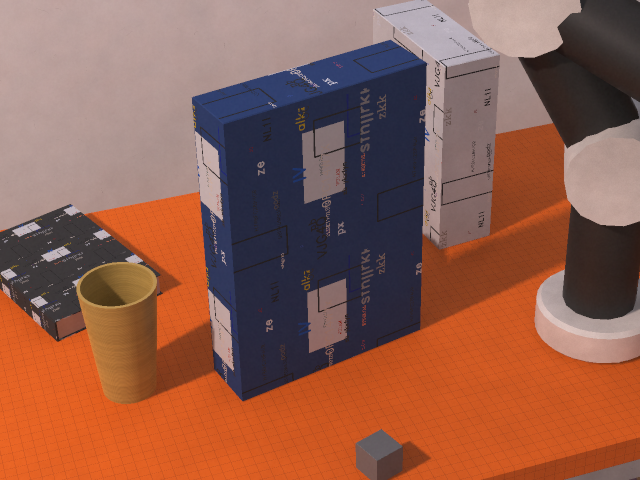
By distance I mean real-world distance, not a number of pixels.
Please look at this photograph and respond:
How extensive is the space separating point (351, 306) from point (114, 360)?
215mm

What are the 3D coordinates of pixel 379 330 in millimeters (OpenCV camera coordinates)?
(55, 83, 1235)

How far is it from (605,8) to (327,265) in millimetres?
318

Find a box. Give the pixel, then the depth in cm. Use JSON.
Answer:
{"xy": [450, 118], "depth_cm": 129.6}

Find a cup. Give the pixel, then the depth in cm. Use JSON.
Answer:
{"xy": [122, 328], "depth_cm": 112.9}

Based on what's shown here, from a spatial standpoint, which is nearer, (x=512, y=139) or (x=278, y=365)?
(x=278, y=365)

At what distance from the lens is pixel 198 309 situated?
4.266 feet

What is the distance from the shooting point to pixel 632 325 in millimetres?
1207

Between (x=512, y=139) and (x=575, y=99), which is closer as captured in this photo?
(x=575, y=99)

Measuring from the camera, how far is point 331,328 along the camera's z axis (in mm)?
1200

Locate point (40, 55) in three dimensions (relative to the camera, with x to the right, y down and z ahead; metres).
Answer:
(-0.312, -0.206, 1.497)

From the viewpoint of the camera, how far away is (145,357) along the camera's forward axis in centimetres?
116.2

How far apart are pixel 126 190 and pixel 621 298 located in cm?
66.5

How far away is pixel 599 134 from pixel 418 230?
0.612 ft

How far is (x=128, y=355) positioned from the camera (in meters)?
1.150

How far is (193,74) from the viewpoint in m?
1.572

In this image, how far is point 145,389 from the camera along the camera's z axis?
3.882 ft

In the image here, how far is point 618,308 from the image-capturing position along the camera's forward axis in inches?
47.68

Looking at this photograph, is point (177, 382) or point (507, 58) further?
point (507, 58)
